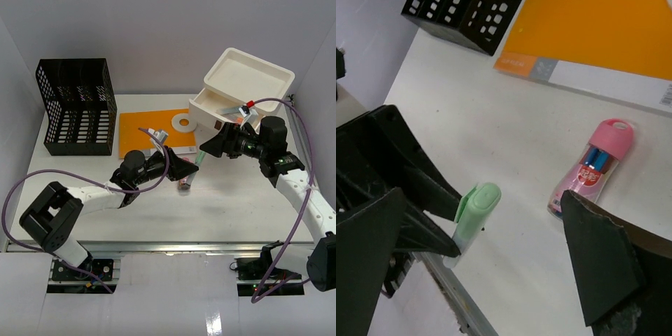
the pink pen case seen at (594, 167) side relative to gripper (left/right): right
the pink pen case seen at (594, 167) forward separation from the gripper tips along the gripper's axis (cm): 12.0
